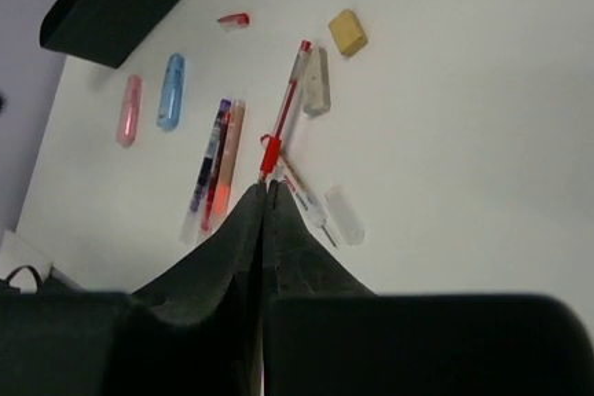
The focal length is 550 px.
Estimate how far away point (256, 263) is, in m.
0.09
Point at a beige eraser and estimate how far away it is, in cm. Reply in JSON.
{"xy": [348, 35], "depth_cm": 42.5}
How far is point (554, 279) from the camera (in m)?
0.29
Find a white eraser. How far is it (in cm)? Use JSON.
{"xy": [343, 213], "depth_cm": 39.7}
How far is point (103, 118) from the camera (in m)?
0.70
